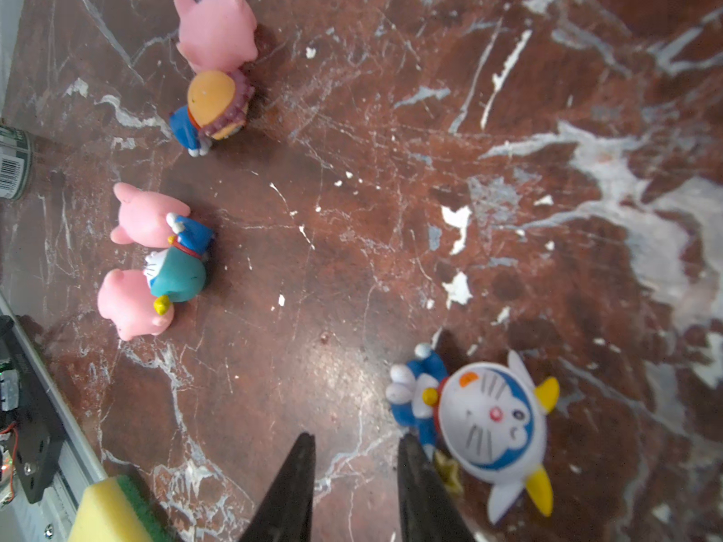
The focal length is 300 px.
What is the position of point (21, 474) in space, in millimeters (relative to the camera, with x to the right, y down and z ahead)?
(-300, 169, 258)

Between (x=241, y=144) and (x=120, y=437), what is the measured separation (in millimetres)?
208

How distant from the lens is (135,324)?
0.167 meters

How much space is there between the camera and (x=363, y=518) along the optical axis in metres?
0.124

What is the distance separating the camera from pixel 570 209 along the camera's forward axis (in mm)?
98

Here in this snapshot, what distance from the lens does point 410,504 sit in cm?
7.2

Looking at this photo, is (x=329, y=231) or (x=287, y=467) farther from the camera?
(x=329, y=231)

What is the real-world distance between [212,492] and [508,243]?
0.620 ft

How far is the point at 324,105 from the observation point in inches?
5.66

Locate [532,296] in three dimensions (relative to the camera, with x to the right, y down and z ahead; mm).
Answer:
(55, 8, 101)

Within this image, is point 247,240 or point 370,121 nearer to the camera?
point 370,121

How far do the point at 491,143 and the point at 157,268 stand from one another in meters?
0.160

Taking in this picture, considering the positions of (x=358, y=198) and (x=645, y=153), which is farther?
(x=358, y=198)

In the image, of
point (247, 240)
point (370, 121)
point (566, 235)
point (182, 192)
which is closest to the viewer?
point (566, 235)

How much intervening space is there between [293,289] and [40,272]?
1.050ft

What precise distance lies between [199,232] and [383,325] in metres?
0.112

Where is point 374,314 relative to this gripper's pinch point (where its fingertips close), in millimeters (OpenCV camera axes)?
(9, -34, 32)

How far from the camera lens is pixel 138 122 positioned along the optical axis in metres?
0.221

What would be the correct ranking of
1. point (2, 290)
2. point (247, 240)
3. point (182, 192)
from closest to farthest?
point (247, 240) → point (182, 192) → point (2, 290)

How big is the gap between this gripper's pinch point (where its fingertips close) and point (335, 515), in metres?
0.059

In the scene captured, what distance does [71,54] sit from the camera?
282 millimetres

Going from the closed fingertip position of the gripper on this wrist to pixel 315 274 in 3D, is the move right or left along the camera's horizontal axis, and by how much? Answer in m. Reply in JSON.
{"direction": "left", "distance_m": 0.018}

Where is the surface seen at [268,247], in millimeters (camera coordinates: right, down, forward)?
(-48, -11, 155)

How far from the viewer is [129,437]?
0.670ft

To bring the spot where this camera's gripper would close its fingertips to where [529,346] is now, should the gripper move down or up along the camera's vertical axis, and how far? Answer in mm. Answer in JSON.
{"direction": "up", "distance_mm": 28}

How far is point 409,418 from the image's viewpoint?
0.100 metres
